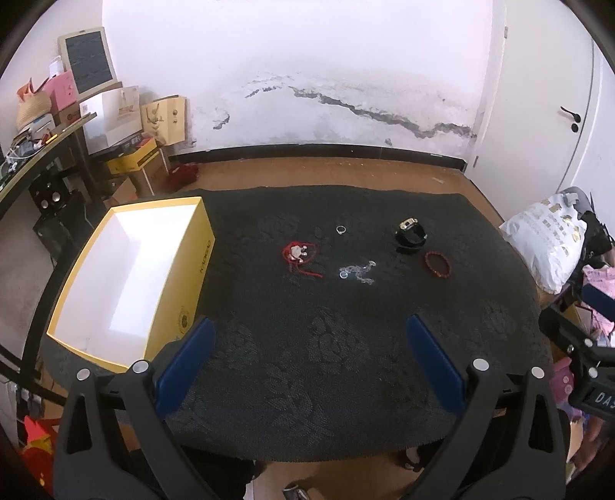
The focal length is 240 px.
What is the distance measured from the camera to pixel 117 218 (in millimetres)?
384

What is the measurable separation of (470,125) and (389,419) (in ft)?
6.832

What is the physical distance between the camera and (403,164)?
164.8 centimetres

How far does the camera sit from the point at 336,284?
39.4 centimetres

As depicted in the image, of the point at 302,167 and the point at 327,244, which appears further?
the point at 302,167

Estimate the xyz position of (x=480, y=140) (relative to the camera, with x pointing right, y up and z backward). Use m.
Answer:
(1.368, 0.864, -1.361)

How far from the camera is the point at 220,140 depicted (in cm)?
151.3

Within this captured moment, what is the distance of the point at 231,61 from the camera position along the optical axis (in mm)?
1090

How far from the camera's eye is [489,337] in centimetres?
31.0

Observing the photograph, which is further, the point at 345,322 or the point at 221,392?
the point at 345,322

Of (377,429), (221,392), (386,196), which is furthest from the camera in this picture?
(386,196)

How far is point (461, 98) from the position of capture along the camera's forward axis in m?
1.241

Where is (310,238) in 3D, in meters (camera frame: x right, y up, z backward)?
(0.004, 0.021, -0.465)

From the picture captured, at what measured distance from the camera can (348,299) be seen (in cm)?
37.5

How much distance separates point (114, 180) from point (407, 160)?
208.0 centimetres

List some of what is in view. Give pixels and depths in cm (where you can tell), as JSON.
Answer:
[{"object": "black watch", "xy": [410, 235], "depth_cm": 43.7}, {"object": "red cord bracelet", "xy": [300, 254]}, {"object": "silver chain", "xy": [358, 271]}, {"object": "red bead bracelet", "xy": [438, 264]}, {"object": "open yellow box", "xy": [131, 277], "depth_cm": 37.8}, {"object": "ring", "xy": [341, 230]}]

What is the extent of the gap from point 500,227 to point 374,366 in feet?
3.337

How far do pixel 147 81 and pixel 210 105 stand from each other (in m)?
0.572
